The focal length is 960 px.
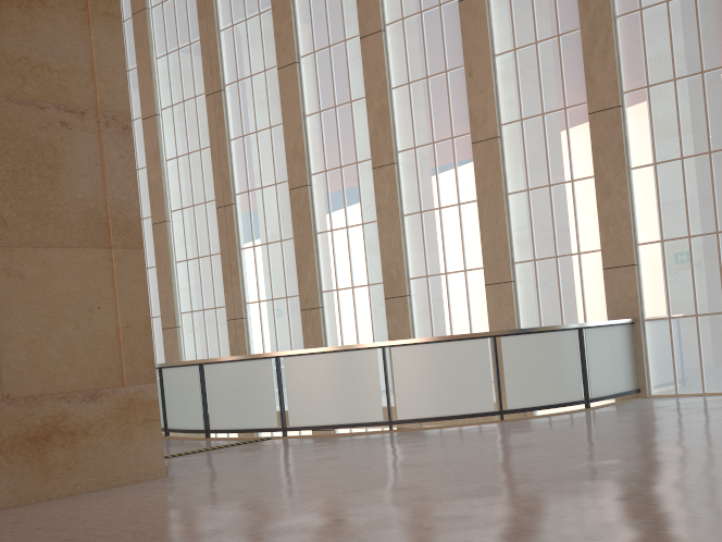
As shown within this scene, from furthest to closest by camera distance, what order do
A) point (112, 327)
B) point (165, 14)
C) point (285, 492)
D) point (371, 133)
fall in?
point (165, 14) > point (371, 133) > point (112, 327) > point (285, 492)

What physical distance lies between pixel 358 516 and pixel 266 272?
2001 cm

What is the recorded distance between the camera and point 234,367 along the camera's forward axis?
20.6 metres

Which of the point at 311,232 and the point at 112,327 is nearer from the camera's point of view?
the point at 112,327

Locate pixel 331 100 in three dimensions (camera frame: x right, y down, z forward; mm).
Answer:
(-811, -4711, 27367)

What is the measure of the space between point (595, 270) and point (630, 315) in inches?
54.6

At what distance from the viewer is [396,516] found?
9327 millimetres

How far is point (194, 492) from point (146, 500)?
62cm

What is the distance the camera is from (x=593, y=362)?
63.9ft

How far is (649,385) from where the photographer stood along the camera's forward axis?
20760 millimetres

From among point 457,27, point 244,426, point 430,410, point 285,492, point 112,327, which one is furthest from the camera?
point 457,27

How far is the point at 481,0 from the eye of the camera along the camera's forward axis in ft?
77.9

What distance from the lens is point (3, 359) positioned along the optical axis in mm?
13273

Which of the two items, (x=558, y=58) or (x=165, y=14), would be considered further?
(x=165, y=14)

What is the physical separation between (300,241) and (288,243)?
0.68m

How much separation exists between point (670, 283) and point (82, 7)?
1284 centimetres

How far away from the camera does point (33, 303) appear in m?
13.7

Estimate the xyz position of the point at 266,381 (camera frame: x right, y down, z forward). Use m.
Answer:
(-1.94, 2.29, 19.98)

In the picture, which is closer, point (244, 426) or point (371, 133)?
point (244, 426)

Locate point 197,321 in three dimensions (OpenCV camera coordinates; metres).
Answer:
(-5.28, 1.66, 31.50)

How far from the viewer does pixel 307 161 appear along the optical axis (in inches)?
1098

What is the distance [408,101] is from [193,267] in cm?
1004

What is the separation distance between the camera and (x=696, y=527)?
7433 millimetres
